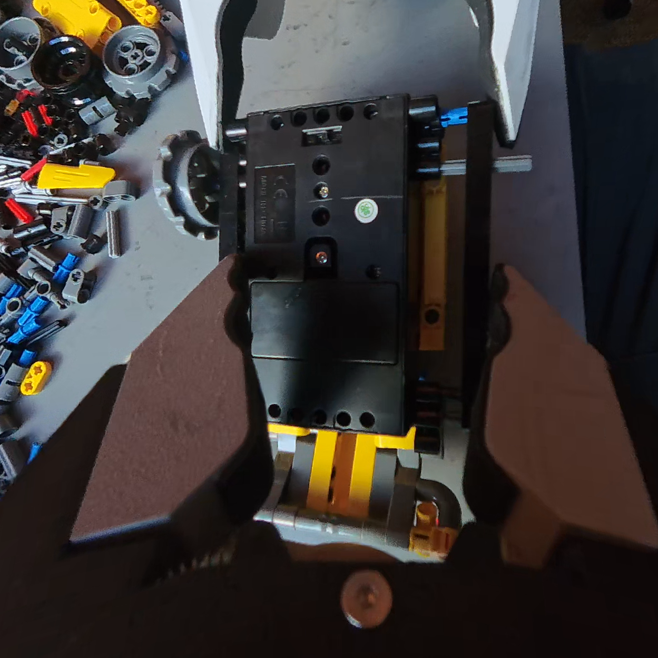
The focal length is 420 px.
**Find how much deeper pixel 68,96 is than pixel 465,221 in this image. [millimeters] Use a full sentence.**
From the camera, pixel 68,96 is more distant than pixel 465,221 by 93 mm.

**Tell me the distance between pixel 558,323 and pixel 253,504. [millimeters] Use a full sentence.**
The distance separating pixel 558,323 and pixel 253,504 is roughly 77 mm.

**distance camera pixel 558,323
[millimeters] Use a full sentence.**
The z-distance from the camera to pixel 558,323 is 96 mm.

**Estimate the distance from the camera to pixel 253,504. [millimeters] Use a full sentence.**
In this image, the depth of pixel 253,504 is roughly 78 mm.

**Tell me how far into the scene pixel 152,207 sits, measured from the camera. [millimeters] Use a full sentence.**
Relative to the camera, pixel 152,207 sits at a depth of 216 mm.

**Okay, pixel 581,533 versus pixel 181,422: which one's closer to the camera? Use a full sentence.**
Depth-wise, of pixel 581,533 and pixel 181,422, the nearer is pixel 581,533.

